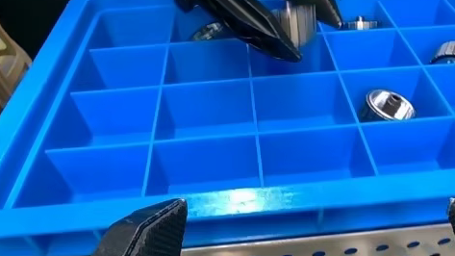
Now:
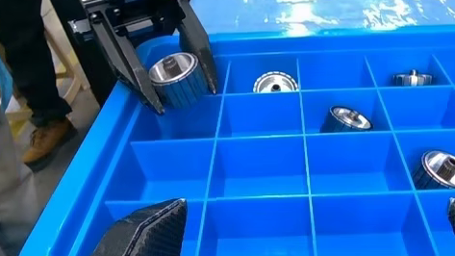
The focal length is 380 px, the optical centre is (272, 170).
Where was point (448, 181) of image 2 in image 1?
[392, 116]
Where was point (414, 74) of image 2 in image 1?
[360, 20]
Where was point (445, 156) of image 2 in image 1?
[389, 94]
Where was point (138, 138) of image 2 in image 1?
[78, 88]
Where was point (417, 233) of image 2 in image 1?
[361, 163]
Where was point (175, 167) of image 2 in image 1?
[121, 117]
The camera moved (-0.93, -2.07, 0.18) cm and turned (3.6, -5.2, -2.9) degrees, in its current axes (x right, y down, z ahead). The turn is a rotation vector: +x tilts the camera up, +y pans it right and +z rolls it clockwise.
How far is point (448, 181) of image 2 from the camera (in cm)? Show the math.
Same point in image 1: (392, 116)
Lens distortion: small
Without the rotation = (392, 116) rotated by (-3.6, 5.2, 2.9) degrees = (432, 146)
Parallax in y = 146 - 181 = -35 px
Pixels from centre = 146 - 170 = -24 px
Depth = (focal length * move down - pixels from centre * move ahead) / parallax = (380 * (-2.07) - (-24) * 0.18) / (-35) = (-786.6 - (-4.32)) / (-35) = -782.28 / (-35) = 22.4 cm
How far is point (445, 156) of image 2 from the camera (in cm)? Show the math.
Same point in image 1: (389, 94)
Lens distortion: small
Without the rotation = (389, 94) rotated by (-3.6, 5.2, 2.9) degrees = (430, 123)
Parallax in y = 123 - 156 = -33 px
Pixels from centre = 123 - 170 = -47 px
Depth = (focal length * move down - pixels from centre * move ahead) / parallax = (380 * (-2.07) - (-47) * 0.18) / (-33) = (-786.6 - (-8.46)) / (-33) = -778.14 / (-33) = 23.6 cm
